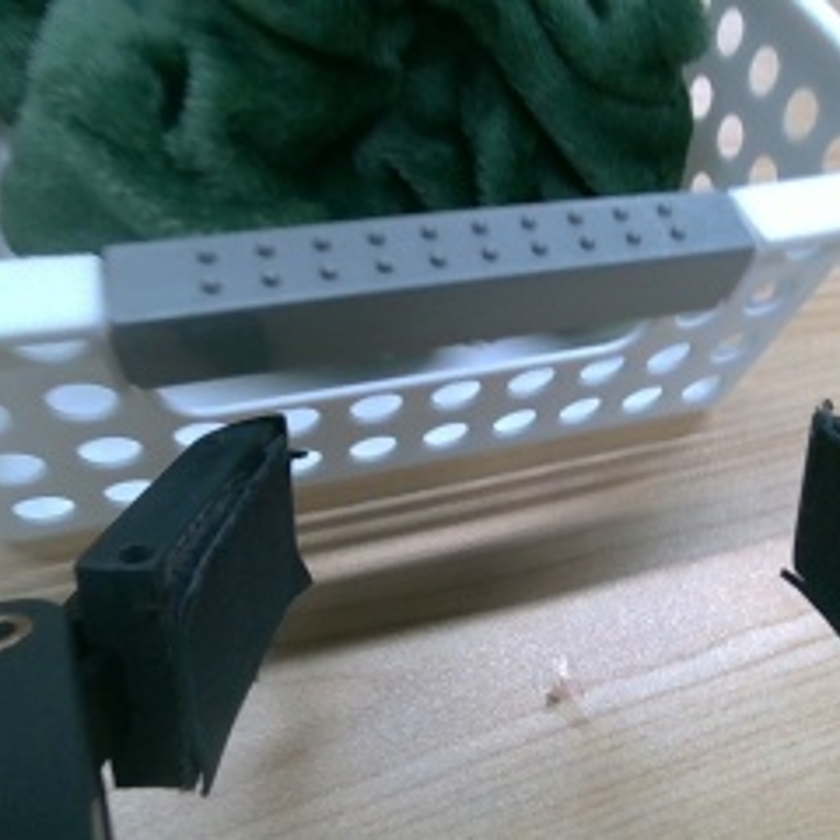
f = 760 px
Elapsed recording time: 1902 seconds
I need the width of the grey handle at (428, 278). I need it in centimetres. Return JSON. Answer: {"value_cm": 1.6}
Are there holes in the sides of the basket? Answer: Yes, the sides of the basket have rows of holes.
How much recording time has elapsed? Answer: The elapsed recording time is 1902 seconds.
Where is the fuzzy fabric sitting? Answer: The fuzzy fabric is in the basket.
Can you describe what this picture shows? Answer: A white perforated basket with a grey handle holds a fuzzy green cloth on a light wooden surface, with two black gripper fingers in the foreground.
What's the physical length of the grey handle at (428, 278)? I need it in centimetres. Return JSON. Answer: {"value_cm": 7.9}
